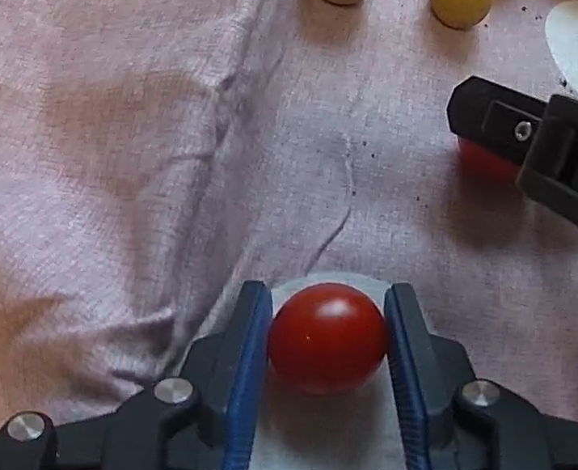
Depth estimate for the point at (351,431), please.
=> Around 12 cm.
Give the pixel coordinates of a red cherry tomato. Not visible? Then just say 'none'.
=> (326,336)
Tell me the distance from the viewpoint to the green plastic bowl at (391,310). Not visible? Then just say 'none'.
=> none
